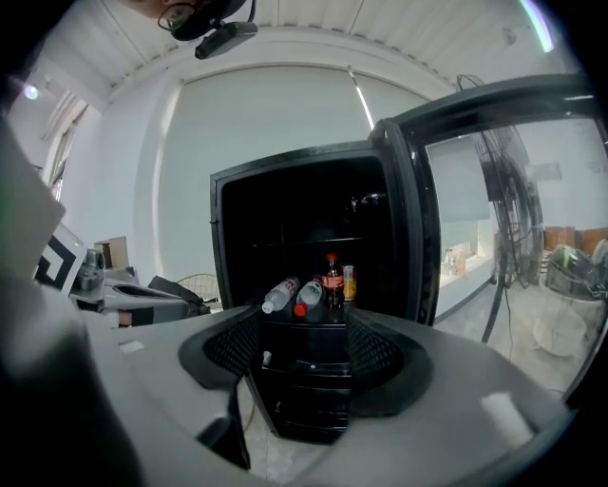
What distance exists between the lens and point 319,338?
22.29 inches

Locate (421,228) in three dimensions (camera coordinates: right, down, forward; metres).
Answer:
(0.166, -0.015, 0.166)

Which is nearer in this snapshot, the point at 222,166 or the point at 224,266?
the point at 224,266

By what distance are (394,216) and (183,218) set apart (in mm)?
1214

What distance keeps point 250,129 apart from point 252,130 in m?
0.019

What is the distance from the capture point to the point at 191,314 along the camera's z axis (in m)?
0.467

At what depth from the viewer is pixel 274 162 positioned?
26.9 centimetres

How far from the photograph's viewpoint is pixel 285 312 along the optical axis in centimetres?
39.9

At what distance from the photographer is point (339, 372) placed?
548mm

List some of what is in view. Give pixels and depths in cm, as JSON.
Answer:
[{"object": "small orange-yellow can", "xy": [349, 282], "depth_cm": 44.3}, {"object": "boxy black fridge", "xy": [295, 165], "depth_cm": 26.0}]

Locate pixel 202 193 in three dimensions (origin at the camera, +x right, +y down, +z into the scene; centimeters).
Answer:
(-70.0, -32.7, 88.3)

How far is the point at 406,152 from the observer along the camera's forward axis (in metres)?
0.164

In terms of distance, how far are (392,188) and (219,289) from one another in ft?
1.331

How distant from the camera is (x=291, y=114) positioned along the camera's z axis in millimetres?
923

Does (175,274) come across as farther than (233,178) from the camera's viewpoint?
Yes

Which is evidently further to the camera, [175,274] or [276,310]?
[175,274]

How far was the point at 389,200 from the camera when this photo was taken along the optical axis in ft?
0.734
